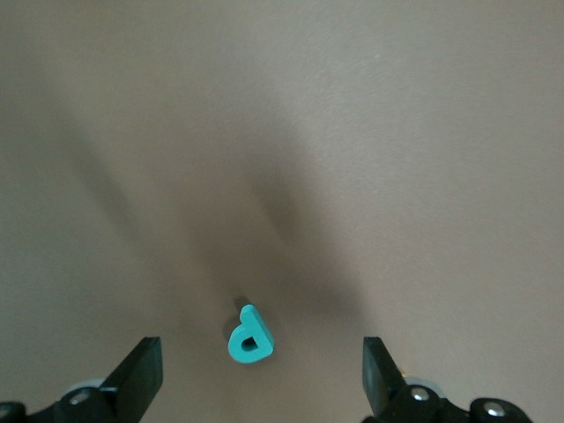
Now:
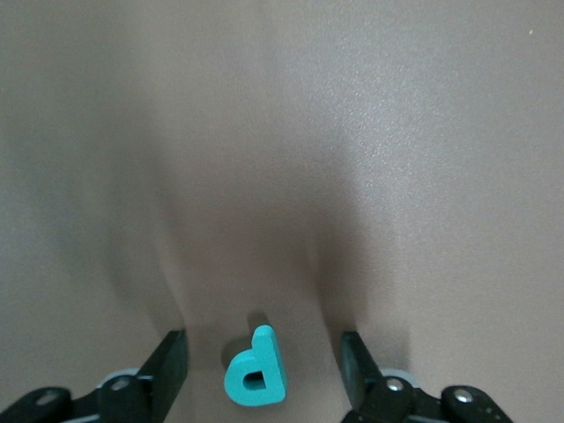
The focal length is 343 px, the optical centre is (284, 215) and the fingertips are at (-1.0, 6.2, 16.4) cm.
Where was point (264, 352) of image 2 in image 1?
[251, 323]
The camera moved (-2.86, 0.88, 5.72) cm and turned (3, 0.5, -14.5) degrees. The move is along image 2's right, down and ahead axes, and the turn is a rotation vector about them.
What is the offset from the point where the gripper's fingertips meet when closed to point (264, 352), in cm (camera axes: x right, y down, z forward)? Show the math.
In image 1: (251, 323)
Lens distortion: small
Without the rotation = (251, 323) rotated by (-3, -0.5, 14.5) degrees = (219, 331)
Disparity in x = 219 - 264 = -45 px
Pixels from centre = 219 - 284 = -65 px
Depth = (focal length × move right - pixels from centre × move ahead) / disparity = (343 × (-2.86) - (-65) × 5.72) / (-45) = (-980.98 - (-371.8)) / (-45) = -609.18 / (-45) = 13.5 cm
Right of the camera = (x - centre x) × depth / focal length = (264 - 284) × 13.5 / 343 = -0.8 cm
Down from the camera = (y - centre y) × depth / focal length = (352 - 215) × 13.5 / 343 = 5.4 cm
Offset = (right, down, depth) - fingertips = (-0.8, 5.4, 13.5) - (-1.0, 6.2, 16.4) = (0.2, -0.8, -2.9) cm
Would the fingertips close on that exact spot? maybe
